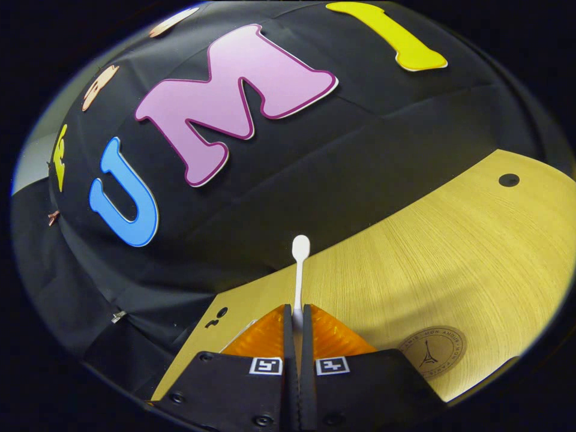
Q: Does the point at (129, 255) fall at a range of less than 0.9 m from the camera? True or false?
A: True.
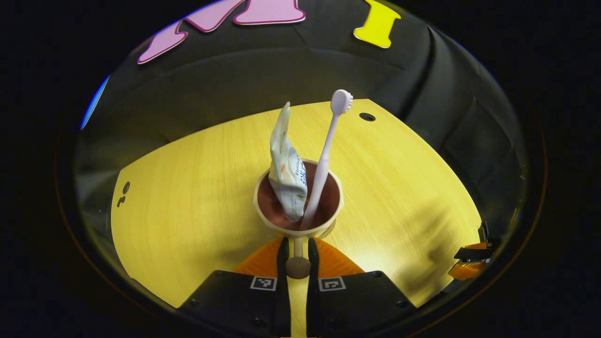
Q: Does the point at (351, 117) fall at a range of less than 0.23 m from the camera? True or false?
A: False.
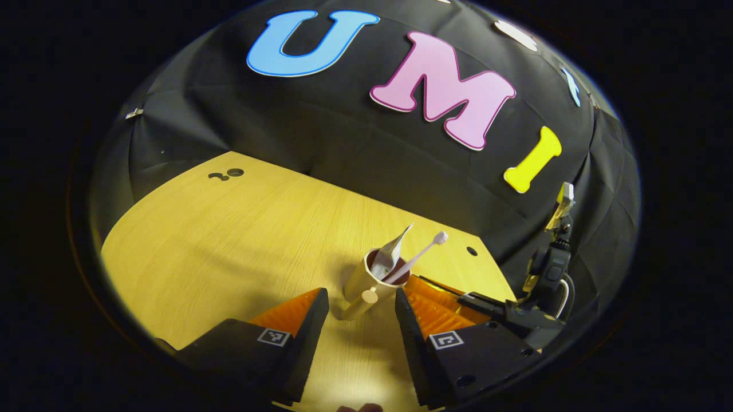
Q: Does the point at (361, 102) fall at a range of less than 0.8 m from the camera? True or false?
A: True.
